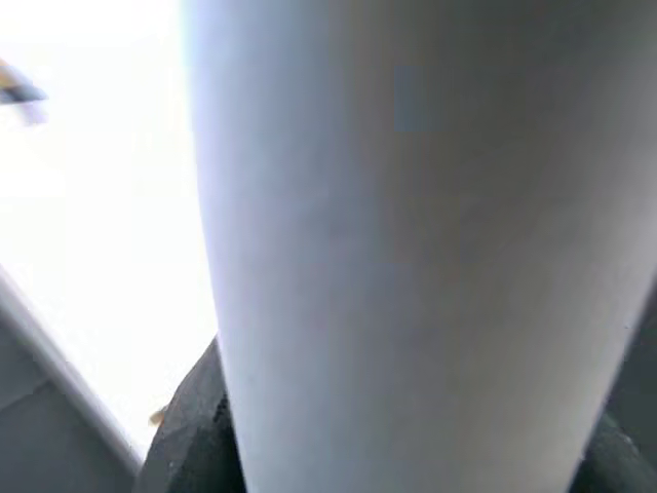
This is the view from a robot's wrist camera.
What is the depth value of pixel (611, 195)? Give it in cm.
The depth is 4.5 cm.

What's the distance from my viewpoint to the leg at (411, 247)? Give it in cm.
About 4.6 cm.

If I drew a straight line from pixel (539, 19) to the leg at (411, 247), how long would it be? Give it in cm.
Best guess: 2.5 cm.

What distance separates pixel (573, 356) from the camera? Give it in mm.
It's about 54 mm away.

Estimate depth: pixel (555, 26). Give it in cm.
Pixel (555, 26) sits about 3.9 cm away.

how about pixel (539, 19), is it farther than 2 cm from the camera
yep

